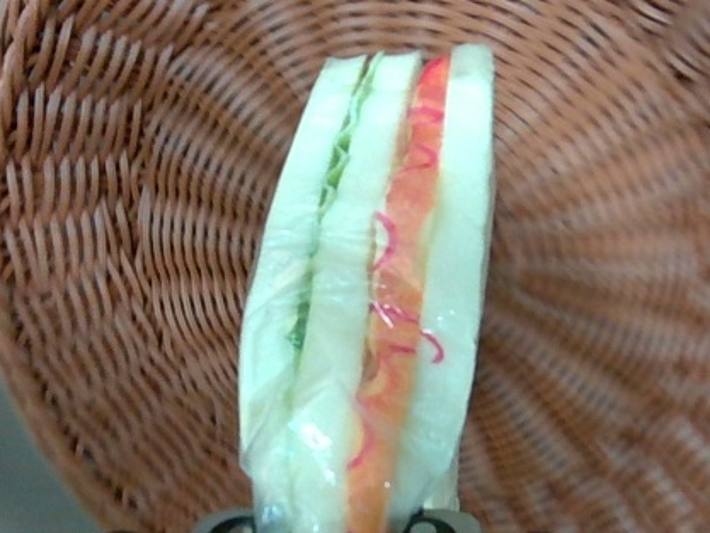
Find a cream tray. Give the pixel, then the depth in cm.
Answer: I can't spot any cream tray.
How much extra distance from the camera does the point at (x=4, y=96) have compared with the sandwich seen at (x=372, y=346)?
Answer: From the camera, the point at (x=4, y=96) is more distant than the sandwich seen at (x=372, y=346) by 8.0 cm.
Which sits closer to the camera, the point at (x=407, y=237) or the point at (x=397, y=74), in this frame?
Answer: Between the point at (x=397, y=74) and the point at (x=407, y=237), the nearer to the camera turns out to be the point at (x=407, y=237).
The basket seen at (x=669, y=193) is less than 30 cm from camera, true?
Answer: yep
